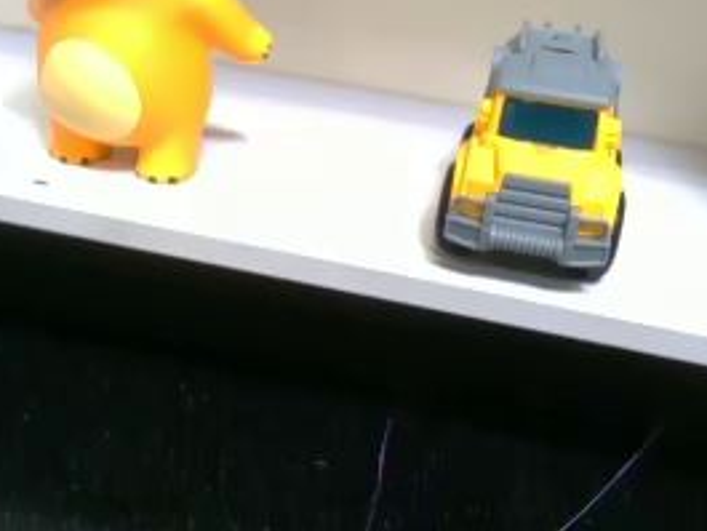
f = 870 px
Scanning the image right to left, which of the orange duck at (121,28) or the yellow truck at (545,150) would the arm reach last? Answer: the orange duck
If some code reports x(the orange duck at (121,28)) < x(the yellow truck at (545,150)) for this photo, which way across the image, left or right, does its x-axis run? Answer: right
